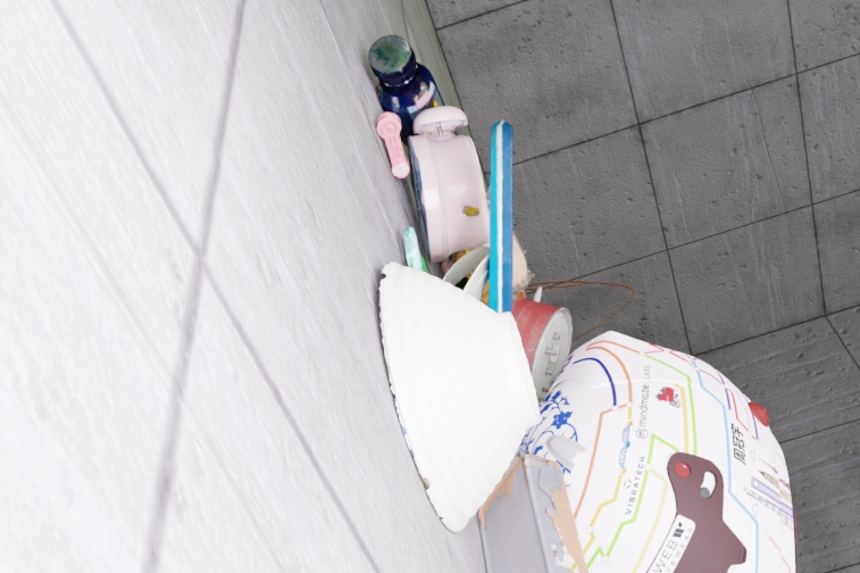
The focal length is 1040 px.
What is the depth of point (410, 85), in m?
0.97
